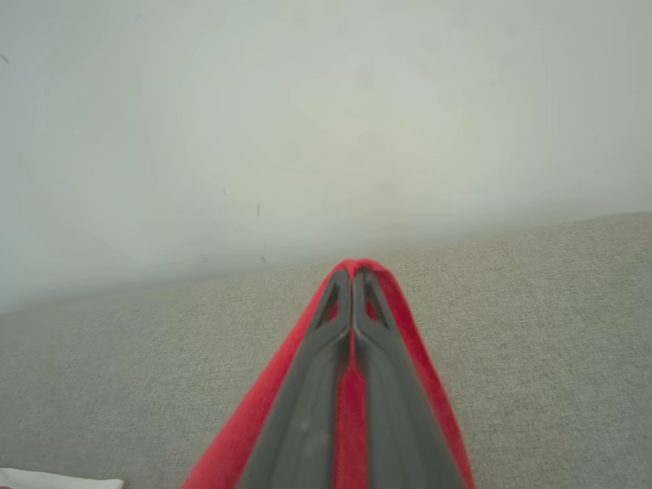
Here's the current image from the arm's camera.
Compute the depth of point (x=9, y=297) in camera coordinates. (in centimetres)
Approximately 63.2 centimetres.
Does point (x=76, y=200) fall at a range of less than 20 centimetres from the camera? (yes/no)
no
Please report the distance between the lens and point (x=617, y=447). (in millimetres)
Somewhere near 158 millimetres.
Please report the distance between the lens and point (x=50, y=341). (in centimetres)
The depth is 38.3 centimetres.
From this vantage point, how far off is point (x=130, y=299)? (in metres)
It's about 0.410 metres away.
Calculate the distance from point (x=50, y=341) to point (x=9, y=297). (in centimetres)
Around 36.3 centimetres, point to point.
